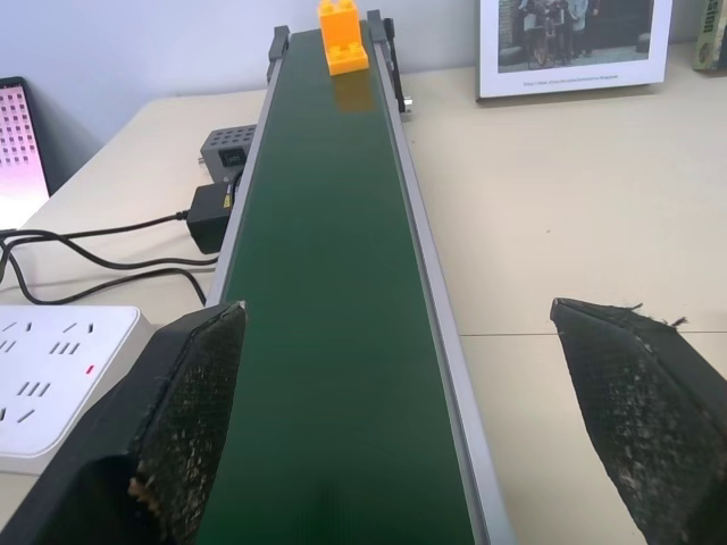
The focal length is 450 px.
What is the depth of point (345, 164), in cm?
27.1
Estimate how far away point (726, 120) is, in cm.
37.7
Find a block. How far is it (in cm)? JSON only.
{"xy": [341, 36], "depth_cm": 39.8}
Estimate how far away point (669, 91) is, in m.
0.43
